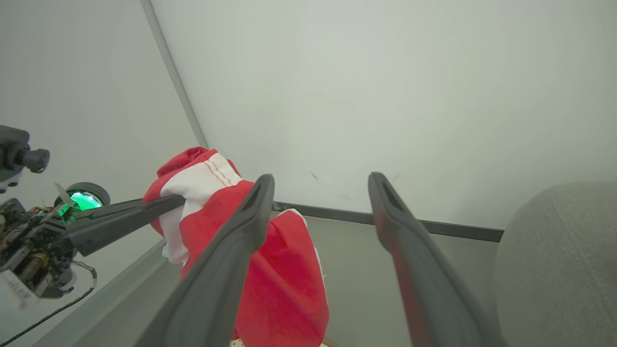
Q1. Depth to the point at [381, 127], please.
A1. 0.60 m

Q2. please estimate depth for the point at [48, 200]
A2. 0.53 m

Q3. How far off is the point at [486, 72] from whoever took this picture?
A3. 0.46 m

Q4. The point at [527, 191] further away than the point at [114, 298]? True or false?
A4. false

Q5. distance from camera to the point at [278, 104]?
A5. 0.69 m

